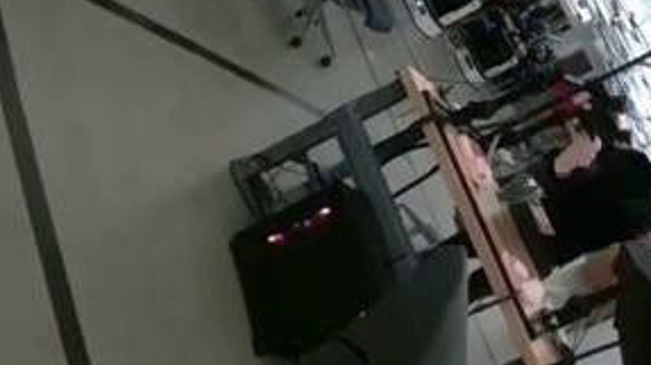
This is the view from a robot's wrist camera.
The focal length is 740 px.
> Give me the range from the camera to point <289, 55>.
About 396.3 centimeters from the camera.
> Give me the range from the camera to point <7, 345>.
About 178.3 centimeters from the camera.
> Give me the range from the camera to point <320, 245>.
About 258.0 centimeters from the camera.
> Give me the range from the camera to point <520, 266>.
About 268.0 centimeters from the camera.
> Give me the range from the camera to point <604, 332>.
About 282.6 centimeters from the camera.
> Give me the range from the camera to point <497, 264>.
About 249.1 centimeters from the camera.
